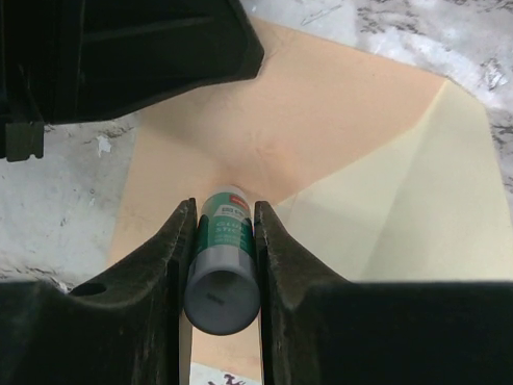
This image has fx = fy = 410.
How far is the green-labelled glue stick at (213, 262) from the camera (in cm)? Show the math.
Physical span ≈ 1.7 cm
Edges: (191, 262), (255, 262)
Span in pixels = 255 − 191 = 64 px
Distance = focal length × physical span ÷ span in pixels = 410 × 1.7 ÷ 64 = 10.9 cm
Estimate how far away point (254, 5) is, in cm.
15.8
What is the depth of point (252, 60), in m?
0.151
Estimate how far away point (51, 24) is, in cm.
8.2
